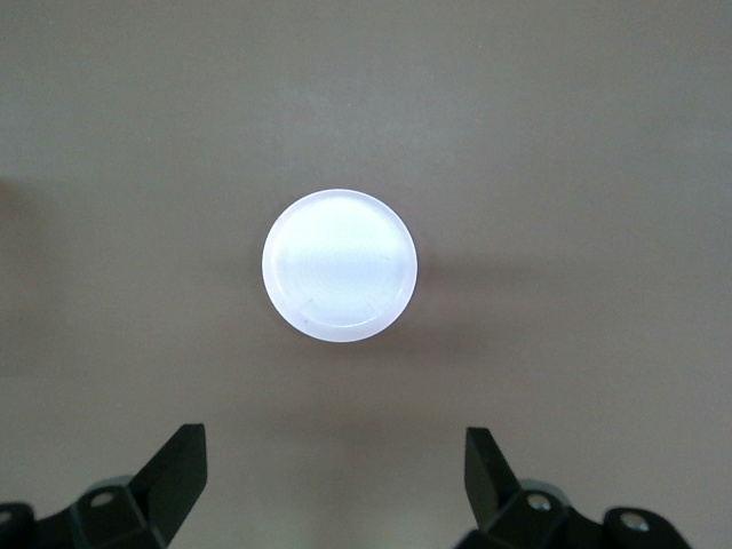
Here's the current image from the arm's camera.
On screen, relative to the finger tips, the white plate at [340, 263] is higher.
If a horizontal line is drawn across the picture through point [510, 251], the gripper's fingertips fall below it.
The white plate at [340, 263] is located 38.8 cm from the end effector's fingertips.
